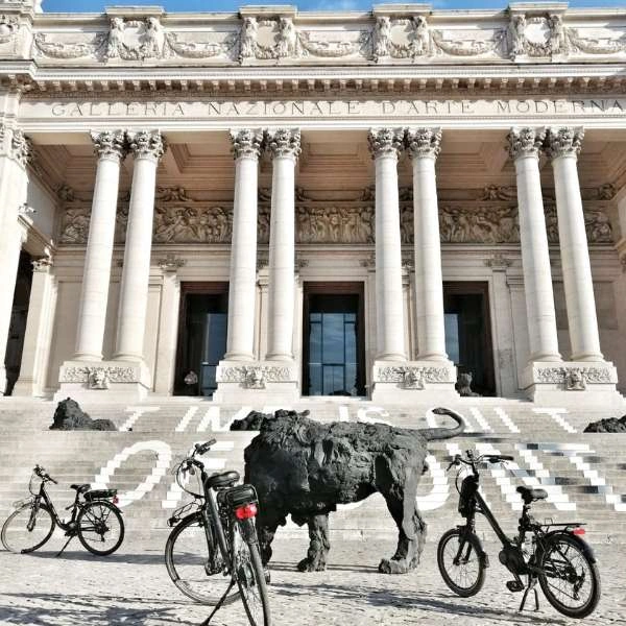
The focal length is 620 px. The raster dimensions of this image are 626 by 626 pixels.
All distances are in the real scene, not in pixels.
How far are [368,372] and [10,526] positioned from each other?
17.5 m

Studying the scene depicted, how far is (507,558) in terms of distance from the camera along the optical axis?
19.2ft

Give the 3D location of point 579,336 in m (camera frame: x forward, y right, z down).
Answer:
(22.55, 9.74, 0.86)

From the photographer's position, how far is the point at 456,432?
777 cm

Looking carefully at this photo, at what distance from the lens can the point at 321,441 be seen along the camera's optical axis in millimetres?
7512

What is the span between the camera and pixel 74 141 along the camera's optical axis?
25.2 meters

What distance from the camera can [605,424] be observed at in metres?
16.6

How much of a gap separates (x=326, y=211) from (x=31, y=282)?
1486 cm

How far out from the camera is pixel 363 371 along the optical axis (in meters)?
28.1

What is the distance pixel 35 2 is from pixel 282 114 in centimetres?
1292

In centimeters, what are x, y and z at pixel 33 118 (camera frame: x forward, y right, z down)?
(2461, -1114, -776)

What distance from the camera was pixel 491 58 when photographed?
982 inches

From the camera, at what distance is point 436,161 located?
1113 inches

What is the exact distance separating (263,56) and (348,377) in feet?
48.5

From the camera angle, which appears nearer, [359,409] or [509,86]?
[359,409]

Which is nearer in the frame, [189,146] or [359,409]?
[359,409]

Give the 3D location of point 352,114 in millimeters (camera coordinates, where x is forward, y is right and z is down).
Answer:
(24578, 1559, -7920)

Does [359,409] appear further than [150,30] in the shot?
No

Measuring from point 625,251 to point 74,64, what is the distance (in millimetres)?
25154

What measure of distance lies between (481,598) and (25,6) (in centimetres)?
2860

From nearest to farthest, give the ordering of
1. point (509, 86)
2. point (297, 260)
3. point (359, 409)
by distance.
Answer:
point (359, 409), point (509, 86), point (297, 260)

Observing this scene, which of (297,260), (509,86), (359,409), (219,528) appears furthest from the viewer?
(297,260)

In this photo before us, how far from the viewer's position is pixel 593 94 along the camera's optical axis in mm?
24547
